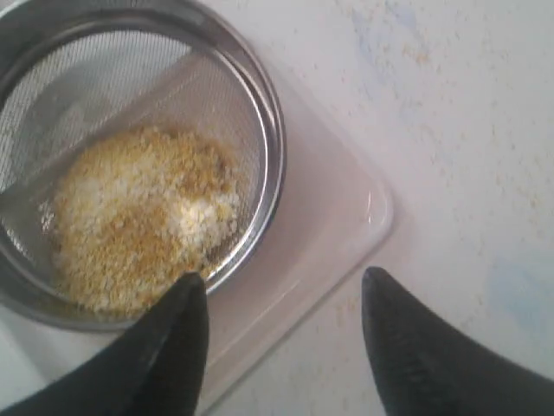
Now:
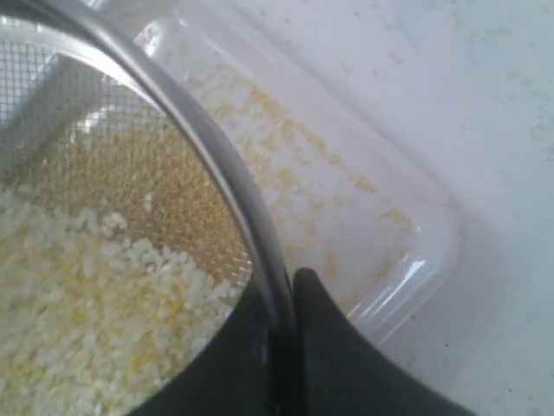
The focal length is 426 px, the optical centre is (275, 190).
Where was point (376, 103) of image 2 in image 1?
[344, 128]
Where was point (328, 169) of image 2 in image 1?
[313, 159]
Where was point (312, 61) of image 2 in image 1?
[313, 100]
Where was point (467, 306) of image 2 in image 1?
[383, 252]
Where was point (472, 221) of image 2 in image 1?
[390, 201]
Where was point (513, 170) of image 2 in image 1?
[413, 177]
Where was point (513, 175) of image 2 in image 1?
[413, 180]
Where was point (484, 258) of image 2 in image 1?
[395, 224]
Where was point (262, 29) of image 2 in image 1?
[288, 79]
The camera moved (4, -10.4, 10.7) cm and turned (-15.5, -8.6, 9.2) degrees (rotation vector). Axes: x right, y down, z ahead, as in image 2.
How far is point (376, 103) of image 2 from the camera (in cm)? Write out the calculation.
Same point in image 1: (344, 128)
Lens distortion: small
Corrected for the turn = (344, 128) rotated by (15.5, 8.6, -9.2) degrees = (399, -20)
Parallax in y = -20 - 103 = -123 px
Pixels from centre = -20 - 190 = -210 px
Depth = (focal length * move down - pixels from centre * move ahead) / parallax = (426 * (-10.4) - (-210) * 10.7) / (-123) = (-4430.4 - (-2247)) / (-123) = -2183.4 / (-123) = 17.8 cm
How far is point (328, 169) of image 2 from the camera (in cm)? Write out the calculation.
Same point in image 1: (313, 159)
Lens distortion: small
Corrected for the turn = (313, 159) rotated by (15.5, 8.6, -9.2) degrees = (368, 24)
Parallax in y = 24 - 169 = -145 px
Pixels from centre = 24 - 190 = -166 px
Depth = (focal length * move down - pixels from centre * move ahead) / parallax = (426 * (-10.4) - (-166) * 10.7) / (-145) = (-4430.4 - (-1776.2)) / (-145) = -2654.2 / (-145) = 18.3 cm
